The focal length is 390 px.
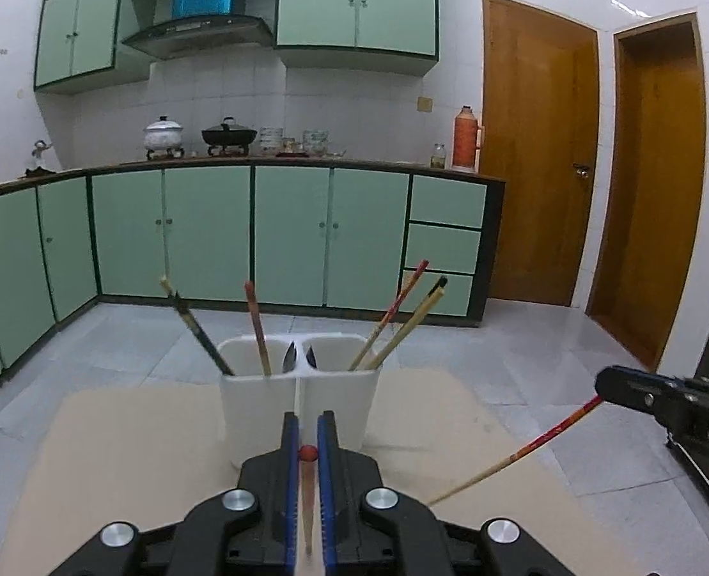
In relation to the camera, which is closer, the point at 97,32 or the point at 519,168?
the point at 97,32

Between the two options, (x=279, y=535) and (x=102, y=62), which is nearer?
(x=279, y=535)

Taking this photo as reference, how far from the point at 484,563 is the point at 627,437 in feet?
5.282

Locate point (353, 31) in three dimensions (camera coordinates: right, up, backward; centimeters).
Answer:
(3.5, 122.9, -158.6)

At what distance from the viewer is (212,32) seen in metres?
1.596

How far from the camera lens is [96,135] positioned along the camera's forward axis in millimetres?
2075

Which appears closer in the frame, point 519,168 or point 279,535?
point 279,535

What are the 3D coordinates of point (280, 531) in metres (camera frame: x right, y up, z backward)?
(-0.014, -0.050, -0.069)

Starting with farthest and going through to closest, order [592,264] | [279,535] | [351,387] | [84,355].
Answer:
[592,264] → [84,355] → [351,387] → [279,535]

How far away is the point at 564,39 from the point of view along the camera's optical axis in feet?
6.325

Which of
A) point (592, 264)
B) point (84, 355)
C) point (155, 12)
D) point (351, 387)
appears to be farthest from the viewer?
point (592, 264)

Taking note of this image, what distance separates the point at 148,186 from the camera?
1.714 metres

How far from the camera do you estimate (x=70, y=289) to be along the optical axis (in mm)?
1598

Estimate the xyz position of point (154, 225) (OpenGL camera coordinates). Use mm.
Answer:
(-1001, 336, -1784)

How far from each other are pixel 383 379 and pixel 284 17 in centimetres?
179.4

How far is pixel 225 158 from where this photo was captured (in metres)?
1.740

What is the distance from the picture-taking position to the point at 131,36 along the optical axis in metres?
1.498

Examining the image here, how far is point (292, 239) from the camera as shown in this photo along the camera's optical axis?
71.96 inches

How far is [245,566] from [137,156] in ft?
8.716

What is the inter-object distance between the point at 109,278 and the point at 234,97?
128.6cm

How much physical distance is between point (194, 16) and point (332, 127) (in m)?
1.014

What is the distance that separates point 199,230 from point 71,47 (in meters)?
1.433

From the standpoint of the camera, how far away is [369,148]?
7.203 feet
